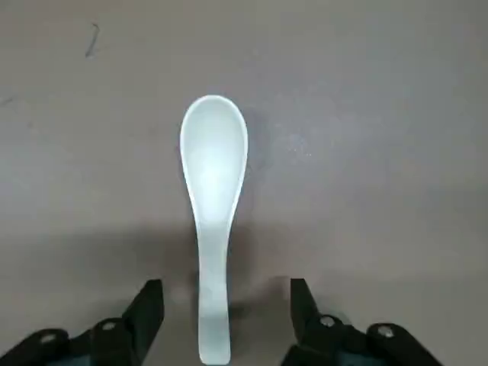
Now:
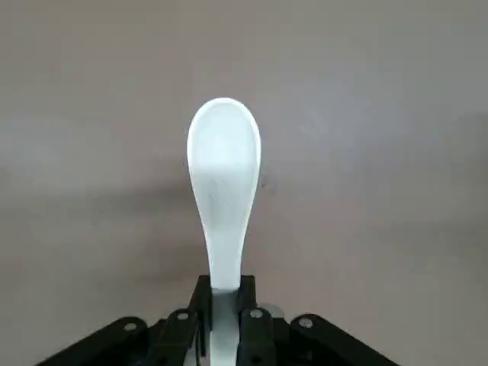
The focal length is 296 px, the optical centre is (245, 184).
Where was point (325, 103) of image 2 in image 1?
out of view
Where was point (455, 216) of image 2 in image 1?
[442, 88]
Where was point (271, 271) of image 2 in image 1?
[85, 210]
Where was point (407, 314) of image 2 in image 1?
[369, 290]
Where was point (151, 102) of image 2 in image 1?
out of view
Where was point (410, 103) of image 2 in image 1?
out of view
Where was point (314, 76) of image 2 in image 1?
out of view
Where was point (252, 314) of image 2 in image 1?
on the gripper
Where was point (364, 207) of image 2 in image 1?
[266, 72]
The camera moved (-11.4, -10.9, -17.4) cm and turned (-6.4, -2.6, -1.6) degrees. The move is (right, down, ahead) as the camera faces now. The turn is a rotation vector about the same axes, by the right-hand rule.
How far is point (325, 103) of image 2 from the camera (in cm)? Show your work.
In image 1: out of view, so can't triangulate
Estimated depth ~ 32.9 cm
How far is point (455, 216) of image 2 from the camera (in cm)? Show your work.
In image 1: (442, 88)
Lens distortion: small
Without the rotation = (442, 88) rotated by (6.4, 2.6, 1.6) degrees = (475, 52)
Disparity in y = 52 - 216 = -164 px
Pixels from centre = 52 - 184 = -132 px
Depth = (focal length * move down - pixels from centre * move ahead) / disparity = (296 * (-10.9) - (-132) * (-17.4)) / (-164) = (-3226.4 - 2296.8) / (-164) = -5523.2 / (-164) = 33.7 cm
